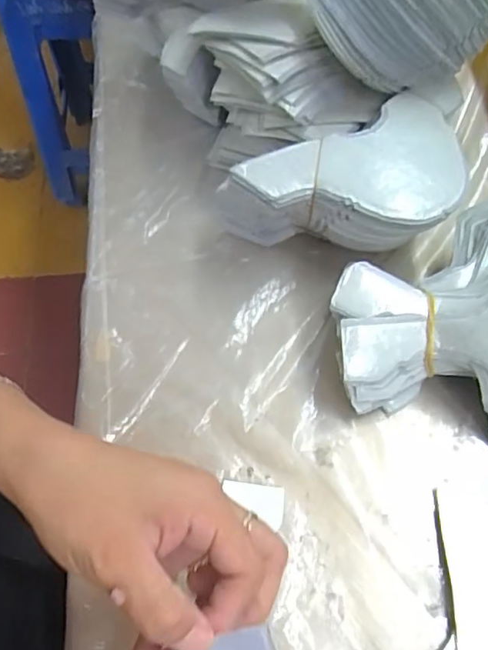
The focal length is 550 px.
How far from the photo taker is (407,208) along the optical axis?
0.347 meters

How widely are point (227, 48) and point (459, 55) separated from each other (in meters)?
0.148

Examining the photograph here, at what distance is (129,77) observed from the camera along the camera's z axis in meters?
0.527

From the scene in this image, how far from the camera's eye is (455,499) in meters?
0.318

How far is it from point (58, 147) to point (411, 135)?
44.21 inches

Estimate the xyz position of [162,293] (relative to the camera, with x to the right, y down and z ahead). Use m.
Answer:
(-0.058, -0.020, 0.410)

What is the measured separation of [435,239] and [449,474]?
0.183 meters

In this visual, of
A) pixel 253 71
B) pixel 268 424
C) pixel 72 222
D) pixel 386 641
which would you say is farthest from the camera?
pixel 72 222

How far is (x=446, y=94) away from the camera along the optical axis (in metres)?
0.397

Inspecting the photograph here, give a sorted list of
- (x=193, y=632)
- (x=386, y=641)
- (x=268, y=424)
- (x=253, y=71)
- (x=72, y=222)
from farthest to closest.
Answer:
1. (x=72, y=222)
2. (x=253, y=71)
3. (x=268, y=424)
4. (x=386, y=641)
5. (x=193, y=632)

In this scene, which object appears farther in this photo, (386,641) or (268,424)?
(268,424)

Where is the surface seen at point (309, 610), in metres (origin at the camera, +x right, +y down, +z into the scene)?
(0.037, 0.163, 0.290)

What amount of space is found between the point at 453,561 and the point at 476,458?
0.220 ft

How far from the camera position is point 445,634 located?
0.276 m

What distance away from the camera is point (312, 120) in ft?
1.293

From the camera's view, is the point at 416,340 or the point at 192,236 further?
the point at 192,236

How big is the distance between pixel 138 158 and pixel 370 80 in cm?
19.9

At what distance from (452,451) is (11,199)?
140.5 cm

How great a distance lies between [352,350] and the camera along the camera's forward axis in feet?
1.068

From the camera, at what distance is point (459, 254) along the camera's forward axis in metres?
0.374

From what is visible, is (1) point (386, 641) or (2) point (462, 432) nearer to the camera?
(1) point (386, 641)

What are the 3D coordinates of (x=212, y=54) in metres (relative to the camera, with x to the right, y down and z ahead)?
(-0.020, -0.180, 0.412)

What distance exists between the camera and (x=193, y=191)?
0.453m
